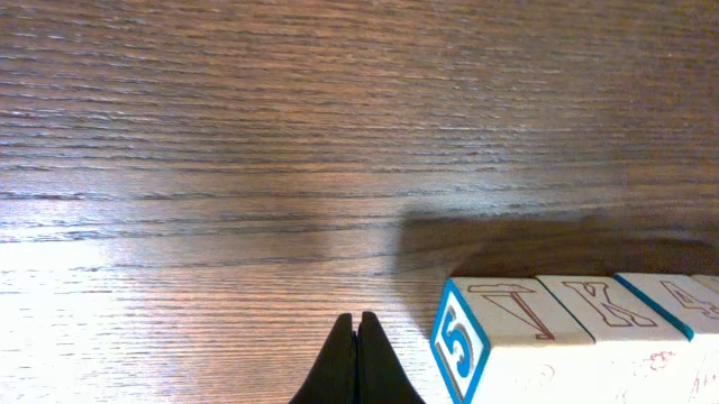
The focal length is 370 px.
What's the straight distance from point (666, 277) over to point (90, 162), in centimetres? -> 18.1 cm.
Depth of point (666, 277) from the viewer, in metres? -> 0.127 m.
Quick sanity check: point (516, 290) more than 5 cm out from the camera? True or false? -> True.
